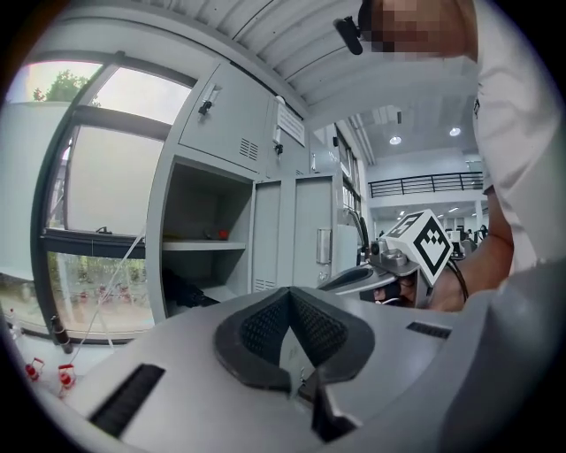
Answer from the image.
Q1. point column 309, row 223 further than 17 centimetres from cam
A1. yep

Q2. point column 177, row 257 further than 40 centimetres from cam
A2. yep

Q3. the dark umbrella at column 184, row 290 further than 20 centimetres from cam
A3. yep

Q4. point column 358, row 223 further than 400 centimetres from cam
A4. nope

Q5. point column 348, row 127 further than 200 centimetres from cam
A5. yep

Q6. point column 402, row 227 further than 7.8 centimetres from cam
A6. yep

